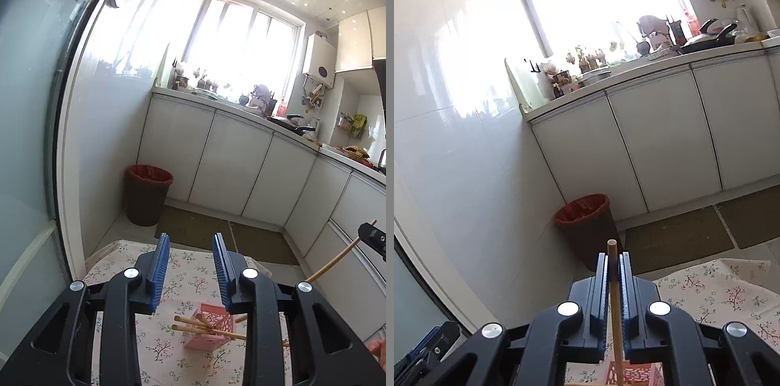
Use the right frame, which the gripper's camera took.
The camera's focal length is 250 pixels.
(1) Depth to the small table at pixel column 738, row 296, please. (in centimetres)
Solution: About 40.1 centimetres.
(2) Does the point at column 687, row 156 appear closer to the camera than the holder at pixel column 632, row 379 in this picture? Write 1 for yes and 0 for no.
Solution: 0
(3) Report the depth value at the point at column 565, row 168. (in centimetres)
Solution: About 122.6 centimetres.
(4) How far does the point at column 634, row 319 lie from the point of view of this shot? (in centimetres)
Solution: About 7.3 centimetres.
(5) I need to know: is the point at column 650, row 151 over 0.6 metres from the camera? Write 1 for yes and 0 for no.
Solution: 1
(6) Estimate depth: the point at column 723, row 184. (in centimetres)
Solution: About 109.7 centimetres.
